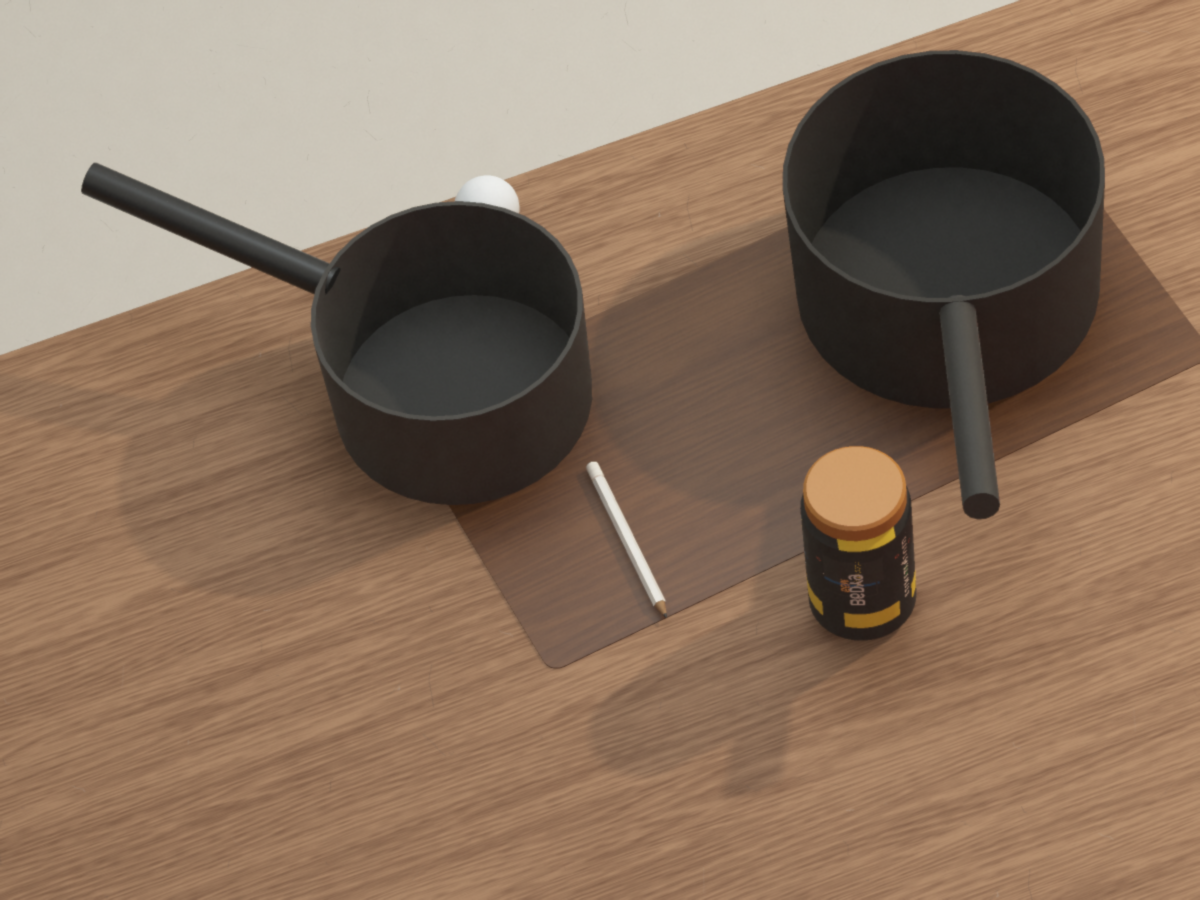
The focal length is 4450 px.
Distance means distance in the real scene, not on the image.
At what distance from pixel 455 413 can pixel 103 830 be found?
0.358 metres

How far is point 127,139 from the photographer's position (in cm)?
394.1

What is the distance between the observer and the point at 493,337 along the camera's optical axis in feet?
9.378

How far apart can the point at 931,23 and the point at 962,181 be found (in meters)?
1.059

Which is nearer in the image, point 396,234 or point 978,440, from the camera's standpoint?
point 978,440

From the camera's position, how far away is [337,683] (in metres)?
2.723

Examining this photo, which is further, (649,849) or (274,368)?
(274,368)

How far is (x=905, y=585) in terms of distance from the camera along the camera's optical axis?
2.675 metres

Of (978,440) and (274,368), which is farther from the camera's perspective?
(274,368)

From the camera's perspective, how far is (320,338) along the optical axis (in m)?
2.779

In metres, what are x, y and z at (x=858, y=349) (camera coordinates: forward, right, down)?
(2.779, 0.161, -0.063)

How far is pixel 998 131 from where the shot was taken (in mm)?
2865

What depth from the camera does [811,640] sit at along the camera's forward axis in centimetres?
271.0

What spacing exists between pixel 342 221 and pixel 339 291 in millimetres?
1064

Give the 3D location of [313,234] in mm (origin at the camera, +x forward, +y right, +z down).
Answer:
(3860, -248, -187)

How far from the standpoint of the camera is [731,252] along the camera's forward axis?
288.6 cm

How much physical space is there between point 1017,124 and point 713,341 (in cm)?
23.9
